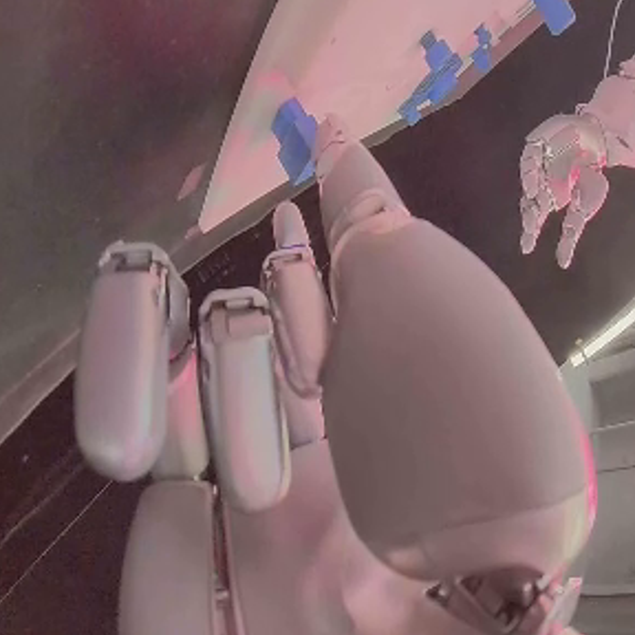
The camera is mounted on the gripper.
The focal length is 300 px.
Check if pixel [221, 49] is closer to camera than pixel [406, 195]. (Y/N) Y
Would you say pixel [267, 12] is behind pixel [585, 402], depth-wise, from the camera's view? (Y/N) N
Not the pixel distance, the real one: how far is pixel [585, 402] from pixel [221, 49]? about 359.7 cm
